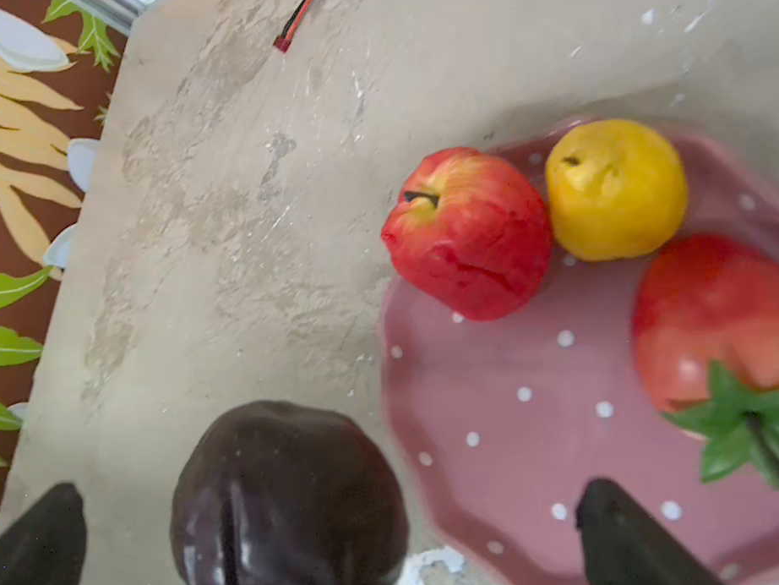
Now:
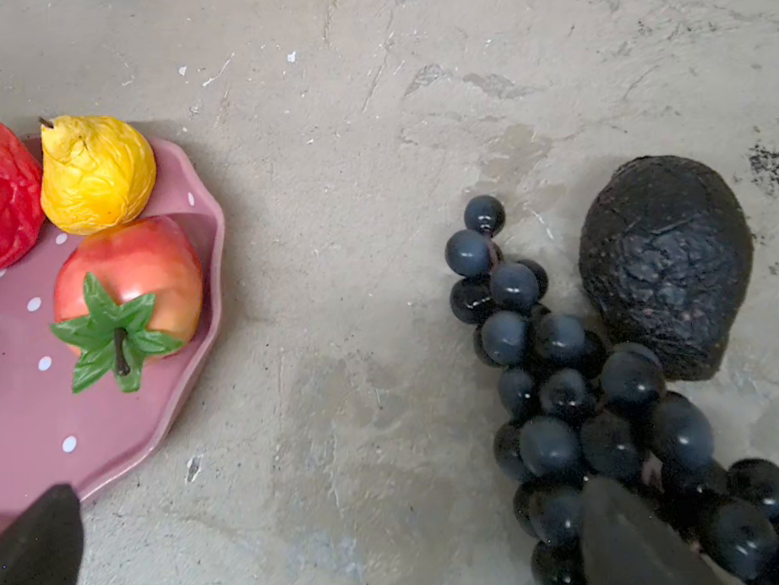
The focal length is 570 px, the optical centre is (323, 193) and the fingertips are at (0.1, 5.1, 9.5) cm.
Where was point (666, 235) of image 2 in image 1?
out of view
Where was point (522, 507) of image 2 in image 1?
out of view
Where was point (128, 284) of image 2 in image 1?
[764, 366]
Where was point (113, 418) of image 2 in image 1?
[735, 495]
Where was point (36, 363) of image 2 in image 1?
[594, 408]
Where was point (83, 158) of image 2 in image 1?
[614, 188]
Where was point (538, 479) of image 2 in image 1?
out of view
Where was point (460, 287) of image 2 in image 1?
out of view
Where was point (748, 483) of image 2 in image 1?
out of view
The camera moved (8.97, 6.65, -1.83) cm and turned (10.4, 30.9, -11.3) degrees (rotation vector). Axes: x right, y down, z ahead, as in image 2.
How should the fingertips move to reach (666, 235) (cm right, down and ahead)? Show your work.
Same point in image 1: out of view, so can't triangulate
Depth ≈ 20.3 cm
Right of the camera = (x - centre x) * depth / focal length = (666 - 323) * 20.3 / 570 = 12.2 cm
Down from the camera = (y - centre y) * depth / focal length = (235 - 193) * 20.3 / 570 = 1.5 cm
From the fingertips = (right, down, depth) - fingertips = (12.2, 1.5, 20.3) - (0.1, 5.1, 9.5) = (12.1, -3.6, 10.8) cm
Between the fingers? no
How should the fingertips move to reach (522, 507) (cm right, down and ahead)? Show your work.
Same point in image 1: out of view, so can't triangulate
Depth ≈ 19.7 cm
Right of the camera ≈ 6.9 cm
Down from the camera ≈ 10.1 cm
From the fingertips = (right, down, depth) - fingertips = (6.9, 10.1, 19.7) - (0.1, 5.1, 9.5) = (6.8, 5.0, 10.2) cm
Between the fingers? no
